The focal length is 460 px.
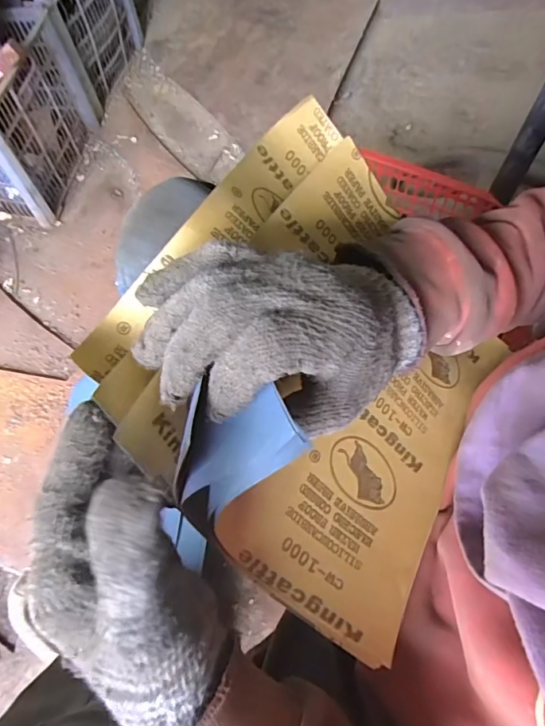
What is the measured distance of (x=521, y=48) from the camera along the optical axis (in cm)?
112.5

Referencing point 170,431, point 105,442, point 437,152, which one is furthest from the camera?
point 437,152

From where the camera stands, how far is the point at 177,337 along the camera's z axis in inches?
8.94

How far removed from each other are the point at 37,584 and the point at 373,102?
3.778ft

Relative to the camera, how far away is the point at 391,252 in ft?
1.006

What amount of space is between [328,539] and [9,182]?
88.2cm

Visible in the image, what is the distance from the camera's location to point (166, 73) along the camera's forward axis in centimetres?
108.5

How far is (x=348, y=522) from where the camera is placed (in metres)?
0.315

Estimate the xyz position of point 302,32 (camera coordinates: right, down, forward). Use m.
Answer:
(0.067, -0.770, 1.098)

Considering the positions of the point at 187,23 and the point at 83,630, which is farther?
the point at 187,23

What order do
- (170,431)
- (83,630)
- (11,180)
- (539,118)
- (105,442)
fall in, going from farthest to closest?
(11,180) > (539,118) > (170,431) > (105,442) > (83,630)

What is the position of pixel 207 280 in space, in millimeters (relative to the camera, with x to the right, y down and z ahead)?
(-34, -42, 235)

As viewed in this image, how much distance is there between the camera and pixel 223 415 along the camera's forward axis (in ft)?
0.751

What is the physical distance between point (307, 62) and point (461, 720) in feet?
3.876

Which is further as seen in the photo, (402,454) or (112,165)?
(112,165)

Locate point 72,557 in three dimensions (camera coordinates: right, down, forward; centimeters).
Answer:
(-9.7, 9.4, 21.4)

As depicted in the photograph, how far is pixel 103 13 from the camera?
96.2 centimetres

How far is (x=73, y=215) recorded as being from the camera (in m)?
0.927

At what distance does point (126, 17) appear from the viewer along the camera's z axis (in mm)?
1039

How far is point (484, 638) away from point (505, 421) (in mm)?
121

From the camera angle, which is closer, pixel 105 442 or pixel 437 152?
pixel 105 442

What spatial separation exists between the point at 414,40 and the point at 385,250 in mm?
1112

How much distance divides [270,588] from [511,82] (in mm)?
1221
